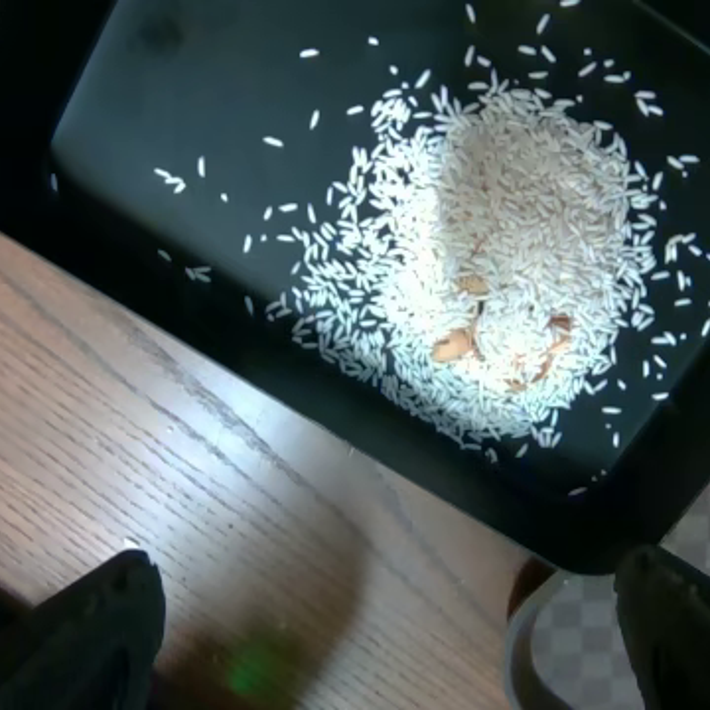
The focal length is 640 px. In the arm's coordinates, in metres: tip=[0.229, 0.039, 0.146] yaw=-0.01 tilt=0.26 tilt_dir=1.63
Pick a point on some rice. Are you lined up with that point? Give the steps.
Rice: pixel (507, 259)
Where the gripper would land: (389, 366)
Error right in the image: about 0.044 m
Error up in the image: about 0.041 m
Image right, in the arm's axes = (cos(yaw), sin(yaw)) = (cos(-0.01), sin(-0.01)) = (1.000, -0.010)
Image up, in the arm's axes = (-sin(yaw), cos(yaw)) = (0.010, 1.000)
Move = error right * image right + error up * image up = 0.044 * (1.000, -0.010) + 0.041 * (0.010, 1.000) = (0.044, 0.041) m
Goal = tip + move = (0.229, 0.039) + (0.044, 0.041) = (0.273, 0.080) m
Length of the move = sqrt(0.044^2 + 0.041^2) = 0.060 m
Lined up (within 0.02 m)? 0.060 >= 0.02, so no
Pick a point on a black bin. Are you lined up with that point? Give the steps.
Black bin: pixel (144, 119)
Where the gripper would land: (389, 366)
Error right in the image: about -0.090 m
Error up in the image: about 0.091 m
Image right, in the arm's axes = (cos(yaw), sin(yaw)) = (cos(-0.01), sin(-0.01)) = (1.000, -0.010)
Image up, in the arm's axes = (-sin(yaw), cos(yaw)) = (0.010, 1.000)
Move = error right * image right + error up * image up = -0.090 * (1.000, -0.010) + 0.091 * (0.010, 1.000) = (-0.089, 0.092) m
Goal = tip + move = (0.229, 0.039) + (-0.089, 0.092) = (0.140, 0.131) m
Length of the move = sqrt((-0.089)^2 + 0.092^2) = 0.128 m
Lined up (within 0.02 m)? 0.128 >= 0.02, so no
